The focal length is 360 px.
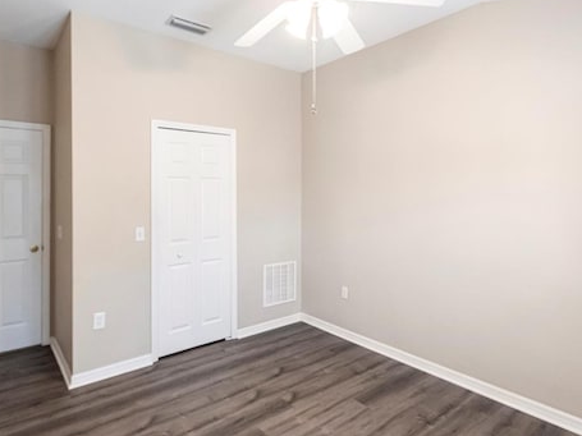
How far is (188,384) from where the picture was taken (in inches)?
114

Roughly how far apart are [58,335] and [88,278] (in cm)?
92

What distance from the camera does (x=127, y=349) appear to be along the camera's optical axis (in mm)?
3058

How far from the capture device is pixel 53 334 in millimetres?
3508

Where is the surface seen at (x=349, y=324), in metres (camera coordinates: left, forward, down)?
(-0.60, 3.72, 1.07)

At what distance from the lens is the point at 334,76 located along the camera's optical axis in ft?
12.2

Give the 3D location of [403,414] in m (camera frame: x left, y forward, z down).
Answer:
(-0.76, 2.49, 1.32)

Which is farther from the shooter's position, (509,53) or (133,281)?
(133,281)

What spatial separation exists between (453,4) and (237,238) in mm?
2751

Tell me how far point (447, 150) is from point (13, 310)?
407 centimetres

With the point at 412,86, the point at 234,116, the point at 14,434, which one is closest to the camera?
the point at 14,434

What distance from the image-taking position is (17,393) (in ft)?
8.97

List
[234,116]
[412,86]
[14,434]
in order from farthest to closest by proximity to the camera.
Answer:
[234,116] → [412,86] → [14,434]

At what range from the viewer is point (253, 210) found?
3.83 m

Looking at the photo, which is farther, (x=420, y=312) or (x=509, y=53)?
(x=420, y=312)

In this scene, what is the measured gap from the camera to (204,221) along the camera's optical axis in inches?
138

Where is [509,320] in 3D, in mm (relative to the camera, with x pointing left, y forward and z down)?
(-1550, 2581, 718)

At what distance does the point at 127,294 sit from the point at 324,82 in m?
2.83

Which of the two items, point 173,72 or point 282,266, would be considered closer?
point 173,72

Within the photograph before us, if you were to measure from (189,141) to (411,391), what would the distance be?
2792 millimetres

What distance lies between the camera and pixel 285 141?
4.03 meters

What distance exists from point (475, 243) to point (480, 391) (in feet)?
3.59

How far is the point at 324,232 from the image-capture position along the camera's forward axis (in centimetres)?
396
